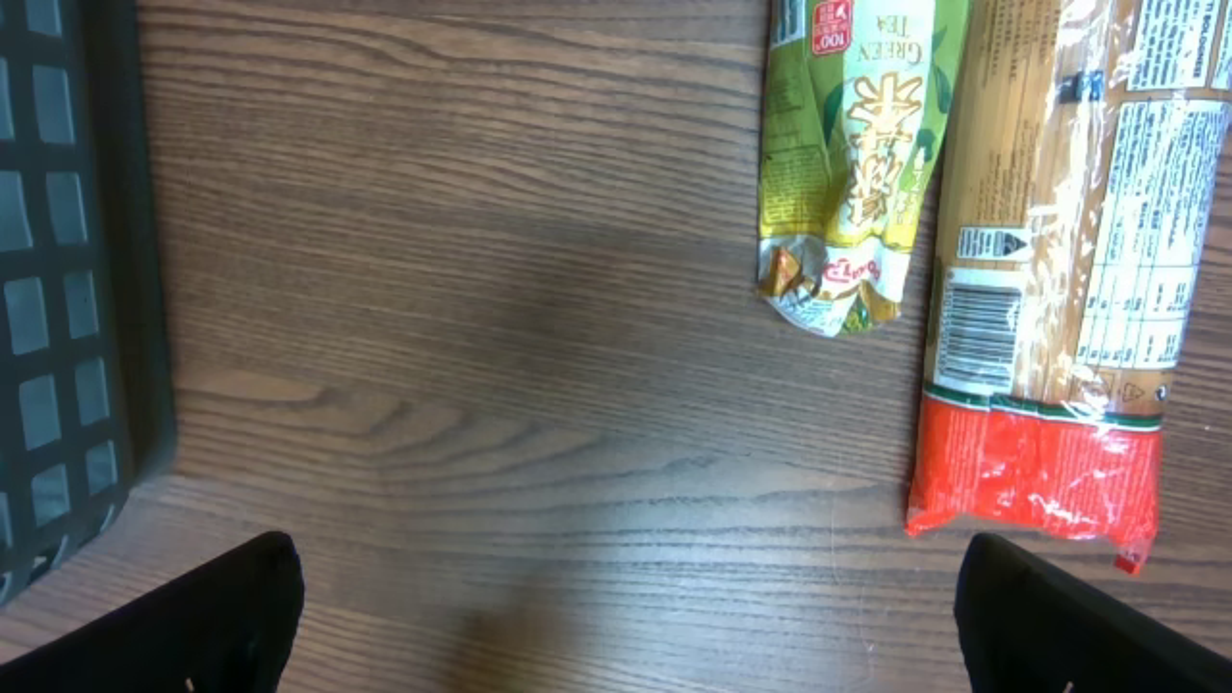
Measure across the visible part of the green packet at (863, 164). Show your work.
Physical size ≈ 6.0 cm
Opposite edges: (763, 153), (930, 172)
Size in the image = √((930 − 763)² + (172 − 153)²) = 168 px
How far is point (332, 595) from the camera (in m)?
0.327
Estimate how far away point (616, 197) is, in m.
0.256
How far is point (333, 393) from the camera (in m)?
0.297
